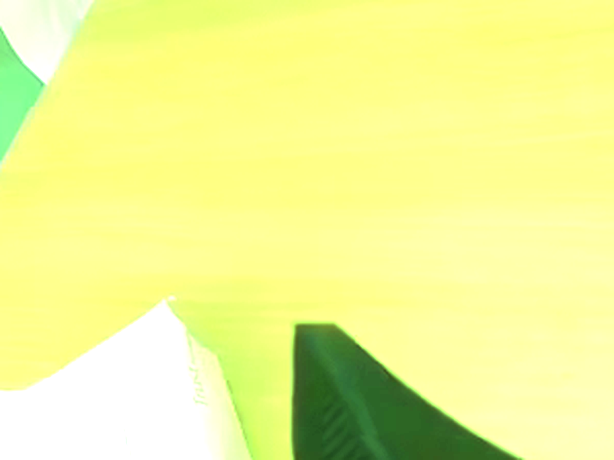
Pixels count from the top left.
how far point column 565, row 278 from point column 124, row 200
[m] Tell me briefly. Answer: Close to 0.255 meters.
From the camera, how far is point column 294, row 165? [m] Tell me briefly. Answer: About 0.457 meters from the camera.
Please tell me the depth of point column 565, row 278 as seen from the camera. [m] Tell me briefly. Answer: I'd estimate 0.366 meters.
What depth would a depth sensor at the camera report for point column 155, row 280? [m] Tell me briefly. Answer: The depth is 0.434 meters.
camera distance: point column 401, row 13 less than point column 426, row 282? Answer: no
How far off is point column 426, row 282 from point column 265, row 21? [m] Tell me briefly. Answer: Looks like 0.252 meters.
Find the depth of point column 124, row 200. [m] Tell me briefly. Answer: About 0.482 meters.
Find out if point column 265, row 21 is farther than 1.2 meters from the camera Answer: no
